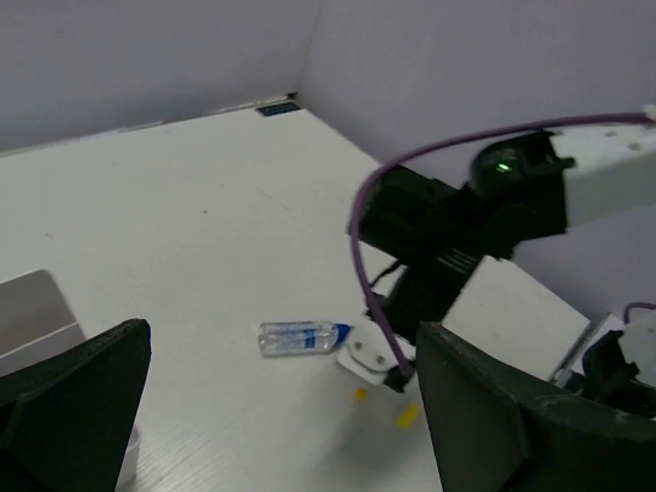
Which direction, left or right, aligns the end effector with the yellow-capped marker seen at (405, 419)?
I'd say right.
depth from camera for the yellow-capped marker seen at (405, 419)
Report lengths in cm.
About 53 cm from the camera.
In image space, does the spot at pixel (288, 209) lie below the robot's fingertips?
No.
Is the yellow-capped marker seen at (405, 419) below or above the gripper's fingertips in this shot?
In the shot, the yellow-capped marker seen at (405, 419) is below the gripper's fingertips.
